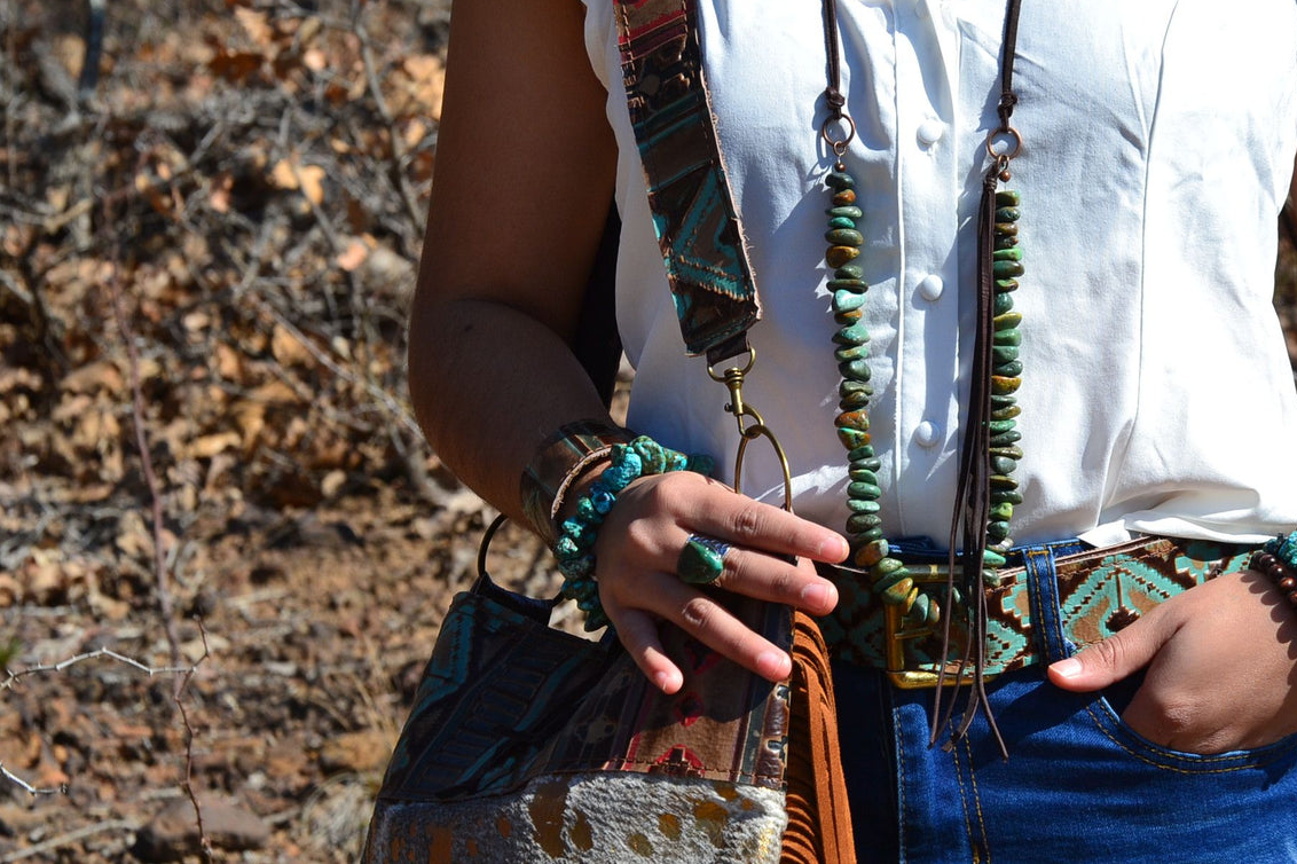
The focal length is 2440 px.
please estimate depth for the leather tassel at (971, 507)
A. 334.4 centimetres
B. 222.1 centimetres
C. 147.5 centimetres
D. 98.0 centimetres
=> D. 98.0 centimetres
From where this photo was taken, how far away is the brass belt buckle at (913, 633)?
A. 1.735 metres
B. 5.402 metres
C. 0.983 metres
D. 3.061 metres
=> C. 0.983 metres
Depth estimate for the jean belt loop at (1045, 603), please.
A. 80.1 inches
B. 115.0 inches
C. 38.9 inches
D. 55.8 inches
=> C. 38.9 inches
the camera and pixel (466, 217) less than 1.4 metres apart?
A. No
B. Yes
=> B. Yes
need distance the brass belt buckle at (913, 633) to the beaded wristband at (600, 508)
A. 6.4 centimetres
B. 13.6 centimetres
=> B. 13.6 centimetres
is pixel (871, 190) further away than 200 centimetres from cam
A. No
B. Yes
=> A. No
